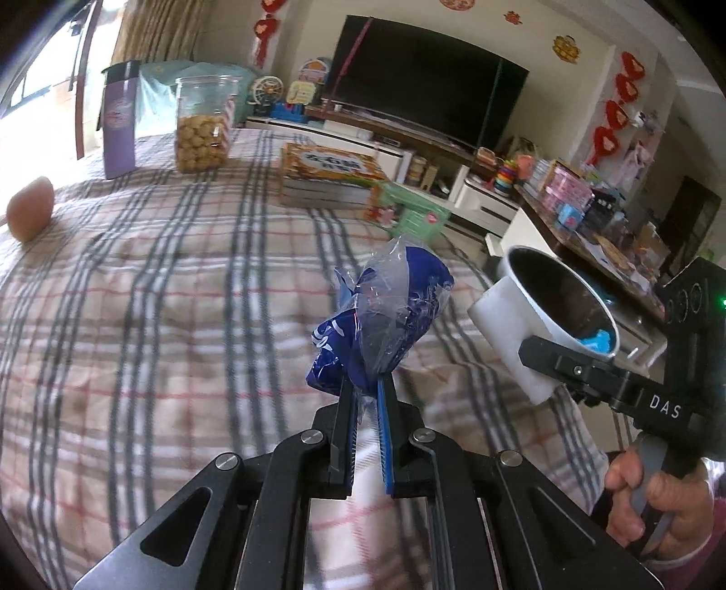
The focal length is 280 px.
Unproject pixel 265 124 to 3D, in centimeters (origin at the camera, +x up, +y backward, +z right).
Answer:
(126.5, -148.0, -68.7)

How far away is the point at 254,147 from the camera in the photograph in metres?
0.42

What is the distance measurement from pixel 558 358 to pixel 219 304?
0.21 m

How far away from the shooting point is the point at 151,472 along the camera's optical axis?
0.09 m

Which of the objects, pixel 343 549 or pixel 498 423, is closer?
pixel 343 549

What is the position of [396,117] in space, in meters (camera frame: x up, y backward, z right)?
(1.222, -1.445, 0.186)

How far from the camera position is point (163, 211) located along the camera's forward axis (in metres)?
0.23

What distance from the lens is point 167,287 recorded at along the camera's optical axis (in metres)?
0.16

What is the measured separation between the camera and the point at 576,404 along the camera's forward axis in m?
0.19

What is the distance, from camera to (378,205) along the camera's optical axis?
289 mm

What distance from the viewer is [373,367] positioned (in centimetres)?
11.2

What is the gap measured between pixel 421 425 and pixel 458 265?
22.5 centimetres

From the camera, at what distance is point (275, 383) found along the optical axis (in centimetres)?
15.0

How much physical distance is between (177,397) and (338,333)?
10.1 centimetres

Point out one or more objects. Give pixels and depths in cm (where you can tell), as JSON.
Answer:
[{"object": "green packet", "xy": [413, 213], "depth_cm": 27.3}, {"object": "cookie jar", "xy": [204, 127], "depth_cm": 27.5}, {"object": "purple box", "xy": [119, 123]}, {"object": "plaid tablecloth", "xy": [182, 318], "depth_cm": 15.4}]

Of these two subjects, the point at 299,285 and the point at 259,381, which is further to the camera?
the point at 299,285

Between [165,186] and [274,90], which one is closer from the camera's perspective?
[165,186]

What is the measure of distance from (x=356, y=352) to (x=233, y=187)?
29.8 centimetres
